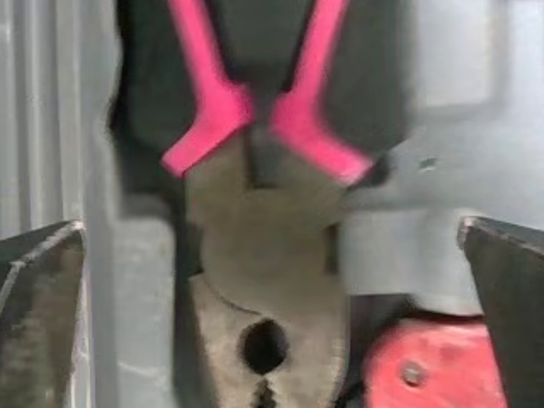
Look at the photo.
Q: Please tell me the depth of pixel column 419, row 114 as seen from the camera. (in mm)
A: Around 132mm
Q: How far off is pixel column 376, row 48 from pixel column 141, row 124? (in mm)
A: Around 44mm
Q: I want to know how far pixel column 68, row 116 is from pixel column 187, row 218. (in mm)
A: Around 28mm
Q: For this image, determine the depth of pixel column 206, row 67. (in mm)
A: Around 115mm
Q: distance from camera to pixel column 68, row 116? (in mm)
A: Around 114mm
